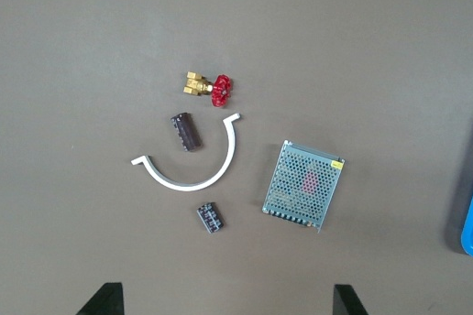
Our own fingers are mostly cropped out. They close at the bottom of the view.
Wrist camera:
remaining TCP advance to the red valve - 407 millimeters
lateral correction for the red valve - left 34 millimeters
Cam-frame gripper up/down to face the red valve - up
